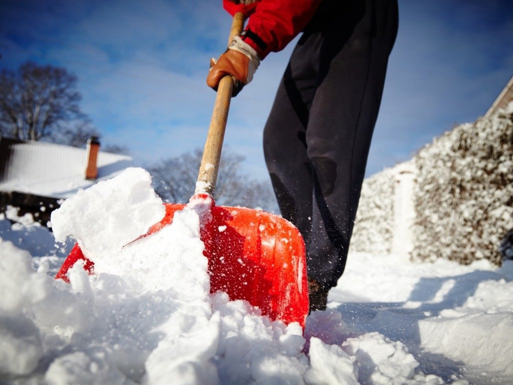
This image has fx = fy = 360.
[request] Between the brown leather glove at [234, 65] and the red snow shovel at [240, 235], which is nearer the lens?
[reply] red snow shovel
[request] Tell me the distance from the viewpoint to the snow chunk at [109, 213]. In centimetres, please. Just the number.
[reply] 67.2
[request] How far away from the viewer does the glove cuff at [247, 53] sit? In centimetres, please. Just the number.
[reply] 95.4
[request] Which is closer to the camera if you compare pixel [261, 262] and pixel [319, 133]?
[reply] pixel [261, 262]
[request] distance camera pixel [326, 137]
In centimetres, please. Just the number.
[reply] 91.6
